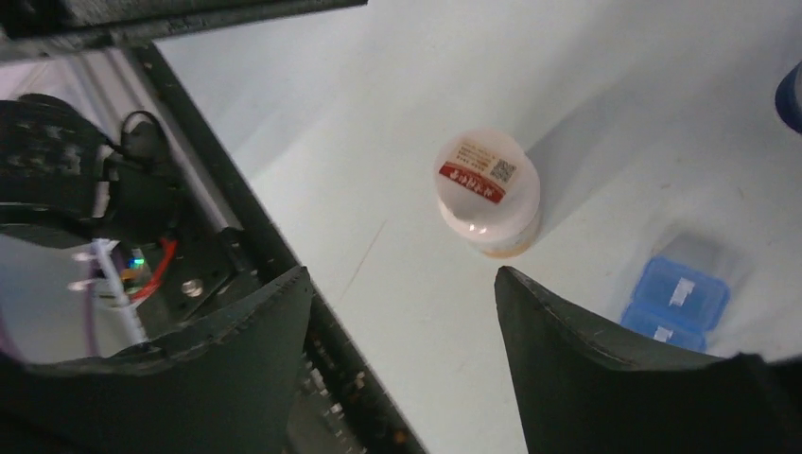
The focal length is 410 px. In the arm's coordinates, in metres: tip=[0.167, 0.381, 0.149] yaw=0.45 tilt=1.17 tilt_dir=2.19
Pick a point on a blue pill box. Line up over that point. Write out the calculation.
Blue pill box: pixel (676, 298)
Spot straight below the gripper: (475, 302)
Error right in the picture: about 0.110 m
Error up in the picture: about -0.003 m
Picture right, in the arm's axes = (cos(yaw), sin(yaw)) = (cos(0.45), sin(0.45)) = (0.900, 0.435)
Picture up, in the arm's axes = (-sin(yaw), cos(yaw)) = (-0.435, 0.900)
Move = error right * picture right + error up * picture up = 0.110 * (0.900, 0.435) + (-0.003) * (-0.435, 0.900) = (0.100, 0.045) m
Goal = tip + move = (0.167, 0.381) + (0.100, 0.045) = (0.267, 0.426) m
Distance to move = sqrt(0.100^2 + 0.045^2) = 0.110 m
Lined up to begin with (within 0.02 m)? 0.110 >= 0.02, so no
